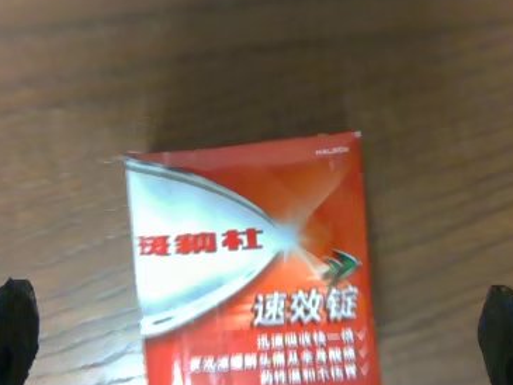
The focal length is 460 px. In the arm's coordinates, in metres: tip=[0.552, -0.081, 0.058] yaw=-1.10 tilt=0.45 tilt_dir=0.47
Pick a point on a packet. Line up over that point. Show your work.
Packet: at (248, 211)
Spot straight below the gripper: (257, 281)
Gap right in the image ≈ -0.002 m
Gap up in the image ≈ 0.020 m
Image right, in the arm's axes = (cos(yaw), sin(yaw)) = (cos(-1.10), sin(-1.10)) = (0.454, -0.891)
Image up, in the arm's axes = (-sin(yaw), cos(yaw)) = (0.891, 0.454)
Move = gap right * image right + gap up * image up = -0.002 * (0.454, -0.891) + 0.020 * (0.891, 0.454) = (0.017, 0.011) m
Target = tip + move = (0.552, -0.081) + (0.017, 0.011) = (0.569, -0.070) m
Length of the move = sqrt(0.017^2 + 0.011^2) = 0.02025 m
Lined up already (within 0.02 m)? 0.02025 >= 0.02, so no
